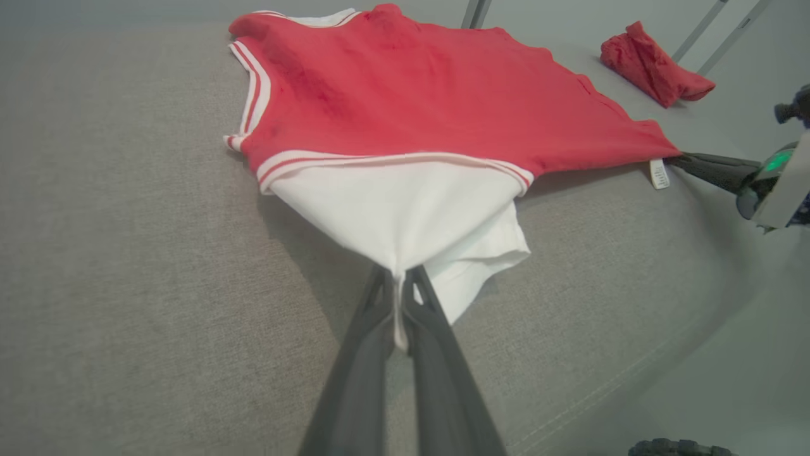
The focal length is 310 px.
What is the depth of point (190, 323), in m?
0.143
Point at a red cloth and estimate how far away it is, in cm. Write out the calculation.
Position in the image: (634, 56)
Edges: (614, 36), (691, 100)
Size in the image = √((691 − 614)² + (100 − 36)²) = 100 px
Physical size ≈ 15.3 cm
Depth = focal length × physical size / size in the image = 310 × 15.3 / 100 = 47.4 cm
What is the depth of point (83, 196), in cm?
16.2
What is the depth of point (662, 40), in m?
1.039
